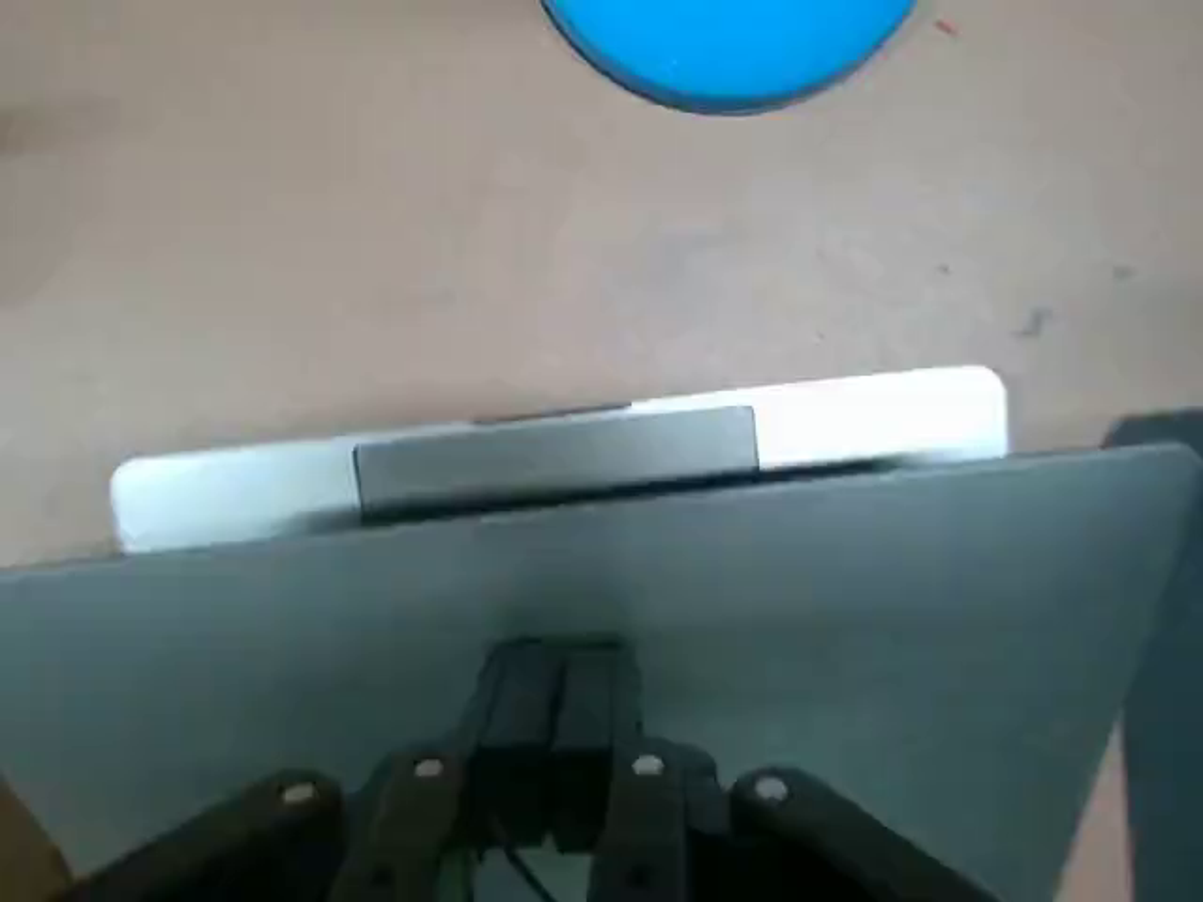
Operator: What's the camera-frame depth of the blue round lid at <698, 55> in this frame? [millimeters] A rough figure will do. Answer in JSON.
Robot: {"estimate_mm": 231}
